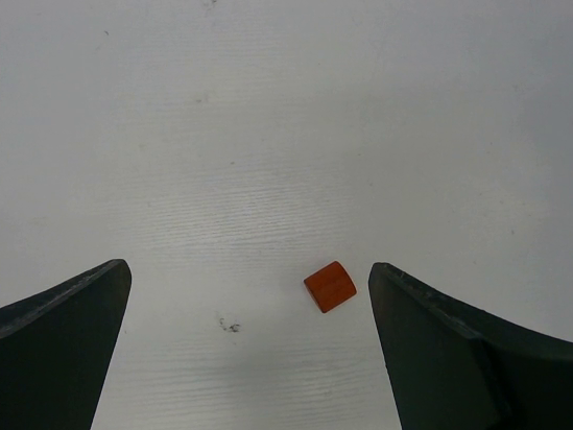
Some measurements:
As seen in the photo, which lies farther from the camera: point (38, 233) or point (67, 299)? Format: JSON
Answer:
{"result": "point (38, 233)"}
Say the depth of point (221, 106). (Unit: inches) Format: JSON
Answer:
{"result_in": 13.1}
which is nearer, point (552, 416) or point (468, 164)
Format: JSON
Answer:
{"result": "point (552, 416)"}
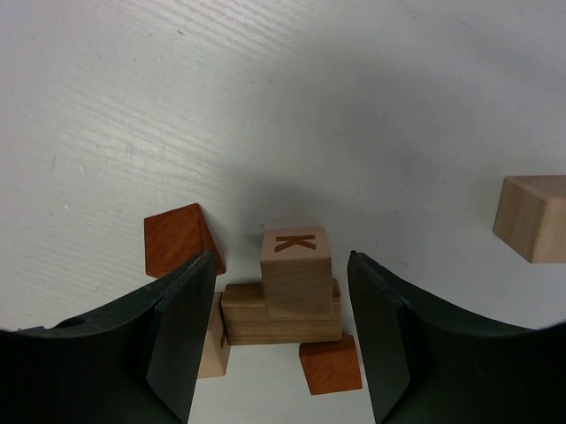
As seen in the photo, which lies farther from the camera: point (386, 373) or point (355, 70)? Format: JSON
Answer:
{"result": "point (355, 70)"}
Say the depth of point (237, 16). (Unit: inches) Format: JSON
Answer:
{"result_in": 5.3}
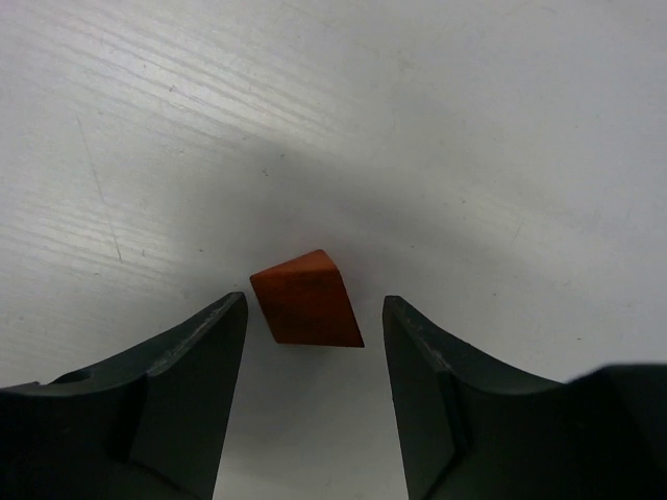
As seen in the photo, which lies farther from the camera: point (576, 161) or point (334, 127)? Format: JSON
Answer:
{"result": "point (576, 161)"}
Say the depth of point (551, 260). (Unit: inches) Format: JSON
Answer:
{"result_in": 6.8}
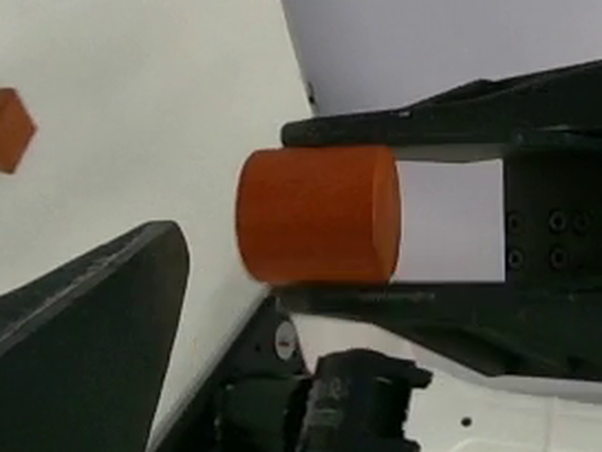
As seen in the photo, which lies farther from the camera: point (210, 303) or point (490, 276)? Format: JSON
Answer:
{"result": "point (490, 276)"}
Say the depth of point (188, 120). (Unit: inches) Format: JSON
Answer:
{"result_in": 23.5}
